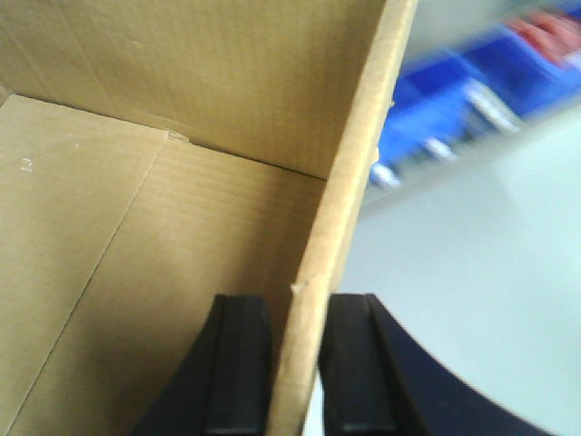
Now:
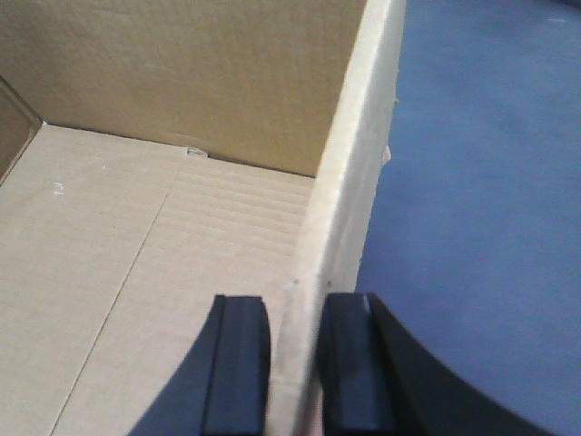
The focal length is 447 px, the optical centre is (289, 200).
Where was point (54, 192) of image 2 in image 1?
[22, 168]
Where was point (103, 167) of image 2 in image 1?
[76, 145]
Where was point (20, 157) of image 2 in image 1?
out of view
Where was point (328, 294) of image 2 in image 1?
on the gripper
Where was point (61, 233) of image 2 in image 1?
[25, 215]
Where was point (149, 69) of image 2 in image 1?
[138, 51]
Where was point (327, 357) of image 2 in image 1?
on the gripper
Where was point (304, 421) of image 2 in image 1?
on the gripper
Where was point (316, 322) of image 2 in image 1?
moved
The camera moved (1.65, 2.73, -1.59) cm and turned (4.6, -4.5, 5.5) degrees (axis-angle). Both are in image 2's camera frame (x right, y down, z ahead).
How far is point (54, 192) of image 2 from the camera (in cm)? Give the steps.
Same point in image 1: (22, 168)
Lens distortion: small
Without the rotation = (22, 168) rotated by (-4.6, 4.5, -5.5) degrees = (68, 227)
Disparity in y = 227 - 192 = 35 px
Pixels from centre = 227 - 200 = 27 px
Depth = (focal length · move down - pixels from centre · move ahead) / disparity = (447 · 2.73 - 27 · (-1.59)) / 35 = (1220.31 - (-42.93)) / 35 = 1263.24 / 35 = 36.1 cm
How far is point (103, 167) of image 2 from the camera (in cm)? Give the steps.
Same point in image 1: (76, 145)
Lens distortion: small
Without the rotation = (76, 145) rotated by (-4.6, 4.5, -5.5) degrees = (116, 201)
Disparity in y = 201 - 167 = 34 px
Pixels from centre = 201 - 200 = 1 px
Depth = (focal length · move down - pixels from centre · move ahead) / disparity = (447 · 2.73 - 1 · (-1.59)) / 34 = (1220.31 - (-1.59)) / 34 = 1221.9 / 34 = 35.9 cm
